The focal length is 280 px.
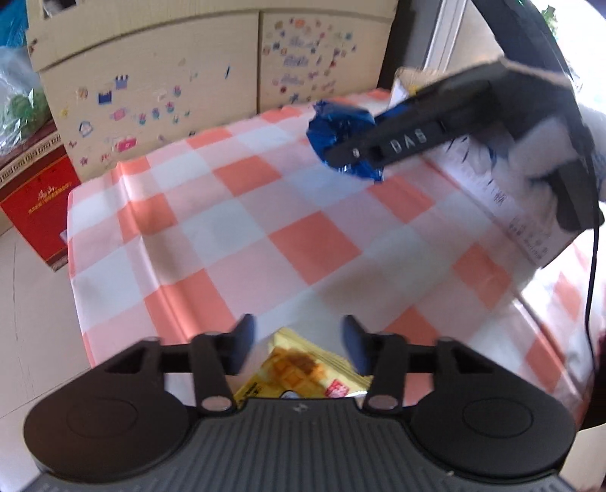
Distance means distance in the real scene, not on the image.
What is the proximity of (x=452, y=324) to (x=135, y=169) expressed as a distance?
1.166 feet

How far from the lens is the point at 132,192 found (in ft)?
0.824

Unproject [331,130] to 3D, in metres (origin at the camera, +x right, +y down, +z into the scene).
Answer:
(0.023, -0.092, 0.197)

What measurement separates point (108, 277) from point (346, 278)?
187 millimetres

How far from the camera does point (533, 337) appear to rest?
0.602ft

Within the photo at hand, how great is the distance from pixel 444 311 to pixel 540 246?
15.0 cm

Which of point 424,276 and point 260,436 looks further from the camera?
point 424,276

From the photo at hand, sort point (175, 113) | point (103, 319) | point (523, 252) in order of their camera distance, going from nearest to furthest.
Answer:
point (103, 319)
point (523, 252)
point (175, 113)

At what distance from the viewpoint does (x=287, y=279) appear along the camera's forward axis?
20.1 centimetres

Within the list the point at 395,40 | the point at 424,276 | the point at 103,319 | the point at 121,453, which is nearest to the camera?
the point at 121,453

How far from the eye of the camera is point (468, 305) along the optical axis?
0.198 metres

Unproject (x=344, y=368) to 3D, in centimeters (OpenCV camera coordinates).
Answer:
(2.1, 5.4, 12.6)

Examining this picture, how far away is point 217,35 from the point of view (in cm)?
24.9

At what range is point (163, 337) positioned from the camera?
165 millimetres

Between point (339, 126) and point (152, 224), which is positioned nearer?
point (339, 126)

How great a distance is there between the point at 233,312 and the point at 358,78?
0.456 metres

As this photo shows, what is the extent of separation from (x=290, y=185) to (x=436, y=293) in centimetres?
16.3

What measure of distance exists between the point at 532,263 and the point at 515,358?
0.395 feet

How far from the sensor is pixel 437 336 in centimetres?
18.1

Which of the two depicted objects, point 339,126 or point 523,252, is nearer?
point 339,126

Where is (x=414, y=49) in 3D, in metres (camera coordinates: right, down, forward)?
(0.233, -0.414, 0.426)

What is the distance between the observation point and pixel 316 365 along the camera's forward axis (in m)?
0.127

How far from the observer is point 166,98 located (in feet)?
0.901
